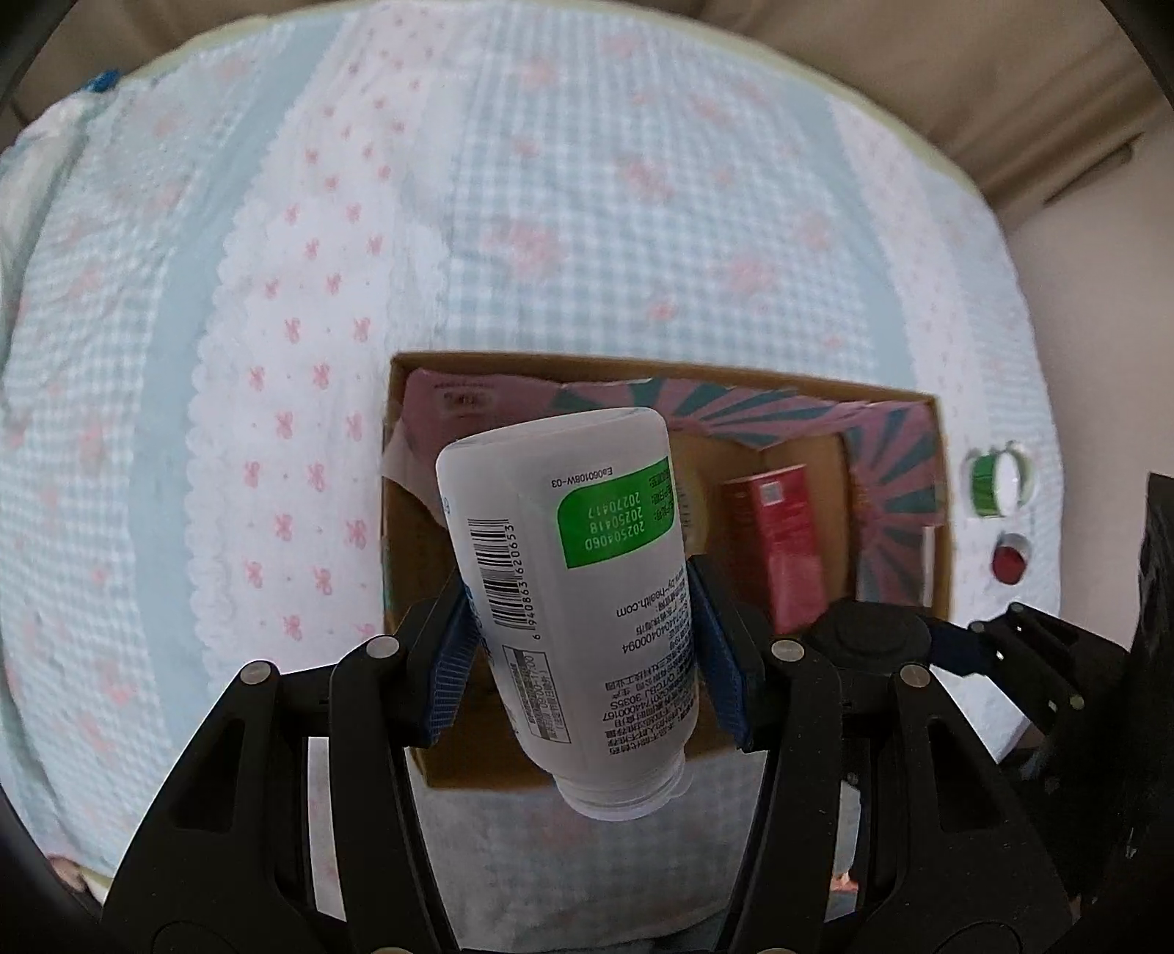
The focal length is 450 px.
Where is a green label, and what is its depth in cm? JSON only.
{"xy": [618, 516], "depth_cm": 8.3}
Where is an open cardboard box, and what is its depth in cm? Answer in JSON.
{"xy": [400, 514], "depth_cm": 15.8}
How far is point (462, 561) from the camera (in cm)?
9.2
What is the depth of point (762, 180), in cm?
34.5
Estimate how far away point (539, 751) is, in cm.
9.3
